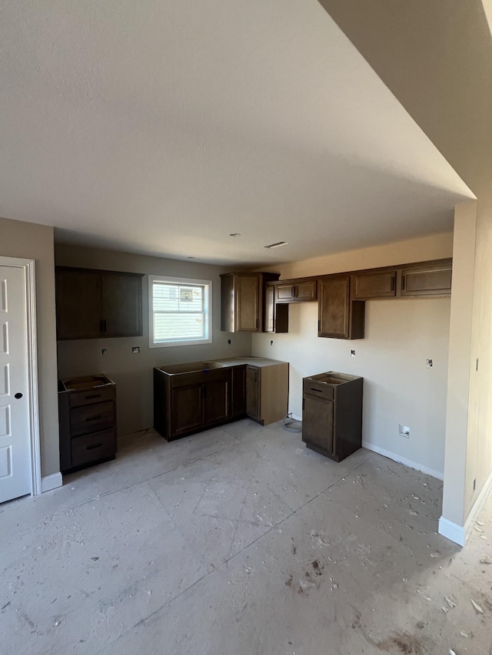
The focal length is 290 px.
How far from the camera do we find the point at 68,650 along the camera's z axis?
146 centimetres

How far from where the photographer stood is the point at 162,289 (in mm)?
4230

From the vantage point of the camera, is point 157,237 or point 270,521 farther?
point 157,237

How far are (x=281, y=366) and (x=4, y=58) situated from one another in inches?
164

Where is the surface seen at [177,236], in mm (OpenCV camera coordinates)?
(-708, -944, 2979)

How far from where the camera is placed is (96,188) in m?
1.86

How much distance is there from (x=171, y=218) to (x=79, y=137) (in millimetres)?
1116

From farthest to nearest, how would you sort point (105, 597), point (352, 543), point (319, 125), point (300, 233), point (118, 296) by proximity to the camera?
point (118, 296), point (300, 233), point (352, 543), point (105, 597), point (319, 125)

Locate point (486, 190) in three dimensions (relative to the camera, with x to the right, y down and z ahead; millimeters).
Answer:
(1782, -1015, 2123)

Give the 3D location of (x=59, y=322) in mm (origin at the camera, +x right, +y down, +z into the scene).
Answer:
(-2078, -60, 3191)

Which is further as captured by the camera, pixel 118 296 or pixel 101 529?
pixel 118 296

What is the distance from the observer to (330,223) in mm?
2541

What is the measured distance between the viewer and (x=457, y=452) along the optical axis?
2.11 m

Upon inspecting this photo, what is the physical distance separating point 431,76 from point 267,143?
0.70 metres

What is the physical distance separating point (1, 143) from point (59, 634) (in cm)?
253

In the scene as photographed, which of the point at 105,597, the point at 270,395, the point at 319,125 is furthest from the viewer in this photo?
the point at 270,395

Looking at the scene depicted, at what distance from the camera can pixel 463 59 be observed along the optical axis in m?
1.36

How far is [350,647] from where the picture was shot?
4.85 ft

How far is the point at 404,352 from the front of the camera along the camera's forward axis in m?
3.24

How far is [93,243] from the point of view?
329 centimetres

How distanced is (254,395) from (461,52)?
391 cm

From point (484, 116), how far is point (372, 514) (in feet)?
9.89

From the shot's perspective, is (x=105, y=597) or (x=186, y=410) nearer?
(x=105, y=597)
